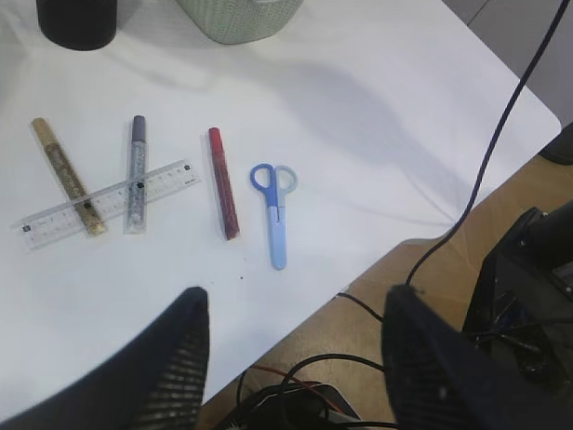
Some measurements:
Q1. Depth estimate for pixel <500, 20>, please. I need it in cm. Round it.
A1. It's about 130 cm away.

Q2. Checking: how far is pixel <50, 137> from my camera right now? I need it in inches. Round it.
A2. Close to 17 in.

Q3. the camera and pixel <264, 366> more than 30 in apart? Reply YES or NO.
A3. YES.

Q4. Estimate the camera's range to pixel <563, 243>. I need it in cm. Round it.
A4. I'd estimate 52 cm.

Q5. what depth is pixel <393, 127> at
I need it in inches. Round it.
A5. Looks like 24 in.

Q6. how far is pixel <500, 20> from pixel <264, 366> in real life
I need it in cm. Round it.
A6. My estimate is 117 cm.

